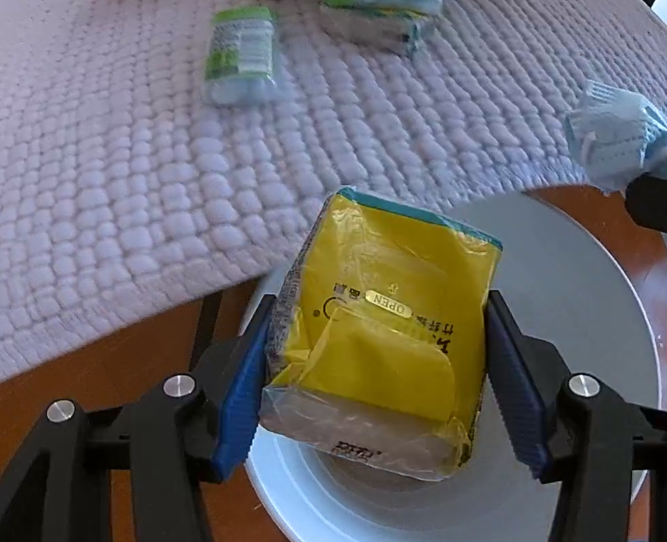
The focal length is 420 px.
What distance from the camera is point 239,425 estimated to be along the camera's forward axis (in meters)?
0.081

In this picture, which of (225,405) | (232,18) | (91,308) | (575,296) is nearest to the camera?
(225,405)

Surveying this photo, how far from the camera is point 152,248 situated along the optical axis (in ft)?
0.491

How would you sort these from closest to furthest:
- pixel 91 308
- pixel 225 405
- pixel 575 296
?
pixel 225 405
pixel 91 308
pixel 575 296

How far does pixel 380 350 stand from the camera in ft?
0.304

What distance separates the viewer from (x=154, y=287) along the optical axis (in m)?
0.144

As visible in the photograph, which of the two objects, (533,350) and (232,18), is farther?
(232,18)

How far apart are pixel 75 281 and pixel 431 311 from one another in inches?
5.14

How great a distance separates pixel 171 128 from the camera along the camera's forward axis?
0.563ft

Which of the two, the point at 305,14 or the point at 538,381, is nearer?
the point at 538,381

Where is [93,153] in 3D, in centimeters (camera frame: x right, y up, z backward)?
(-11.0, 4.8, -16.3)

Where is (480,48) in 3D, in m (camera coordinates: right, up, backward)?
(0.087, 0.132, -0.215)

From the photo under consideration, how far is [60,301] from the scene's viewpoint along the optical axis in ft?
0.452

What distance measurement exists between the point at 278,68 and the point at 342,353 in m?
0.154

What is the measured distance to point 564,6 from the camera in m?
0.260

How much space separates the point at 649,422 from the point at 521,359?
0.033 meters

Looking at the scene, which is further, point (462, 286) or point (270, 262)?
point (270, 262)

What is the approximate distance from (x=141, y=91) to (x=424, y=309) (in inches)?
6.72

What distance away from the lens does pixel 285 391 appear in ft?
0.300

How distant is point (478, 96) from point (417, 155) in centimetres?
5.9

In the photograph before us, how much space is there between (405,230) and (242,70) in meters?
0.113

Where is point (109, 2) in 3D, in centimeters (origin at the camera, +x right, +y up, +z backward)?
(-16.0, 17.1, -21.2)

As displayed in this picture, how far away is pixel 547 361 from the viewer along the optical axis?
0.083m
